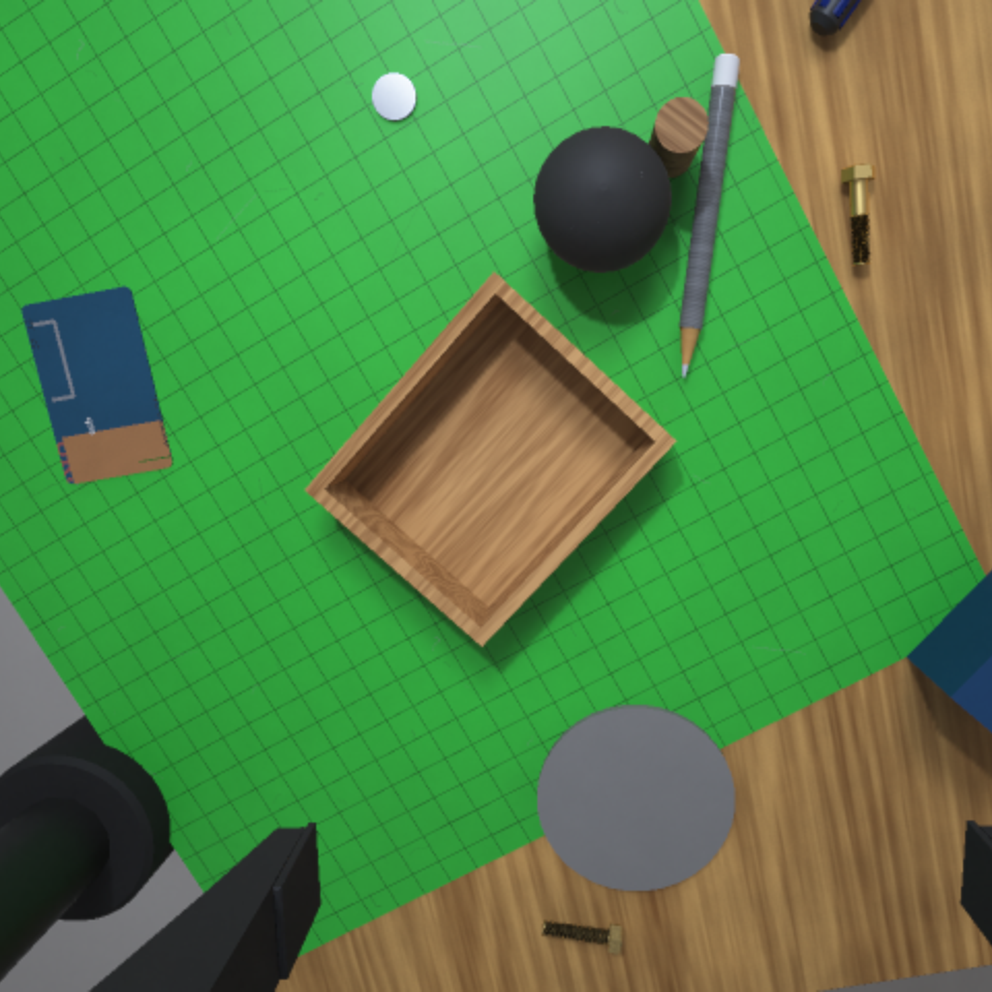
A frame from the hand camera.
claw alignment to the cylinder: 3.5 cm to the right / 15.6 cm up
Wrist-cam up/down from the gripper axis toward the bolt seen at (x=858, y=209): up
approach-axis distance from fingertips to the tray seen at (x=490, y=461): 27.7 cm
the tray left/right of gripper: left
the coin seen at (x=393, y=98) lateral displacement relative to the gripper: 8.5 cm to the left
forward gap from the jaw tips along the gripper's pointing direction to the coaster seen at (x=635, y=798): 27.4 cm
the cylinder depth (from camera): 31.9 cm
